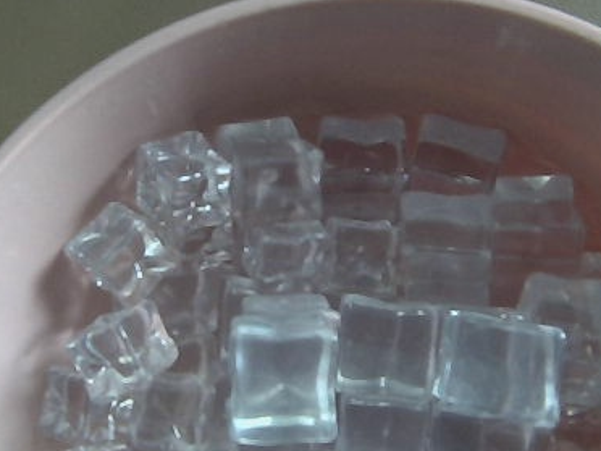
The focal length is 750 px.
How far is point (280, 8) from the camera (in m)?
0.149
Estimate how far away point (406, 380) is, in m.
0.186
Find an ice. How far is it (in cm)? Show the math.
Position in the image: (118, 248)
Edges: (90, 221), (154, 285)
Apparent span = sqrt((154 - 90)^2 + (285 - 221)^2) = 91 px
Actual span ≈ 2.3 cm
Distance = focal length * actual span / apparent span = 750 * 2.3 / 91 = 19.0 cm
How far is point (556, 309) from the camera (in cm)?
18.3
